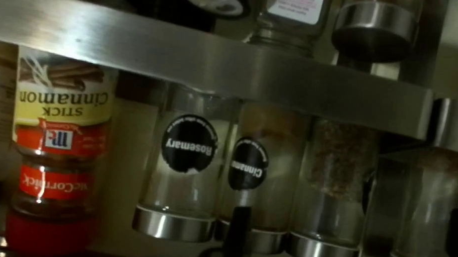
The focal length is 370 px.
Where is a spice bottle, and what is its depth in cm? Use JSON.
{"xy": [177, 200], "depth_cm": 19.2}
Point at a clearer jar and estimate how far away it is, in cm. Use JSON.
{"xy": [341, 153], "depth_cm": 21.0}
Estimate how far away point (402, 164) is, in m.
0.257
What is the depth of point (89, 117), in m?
0.185
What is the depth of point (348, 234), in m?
0.212
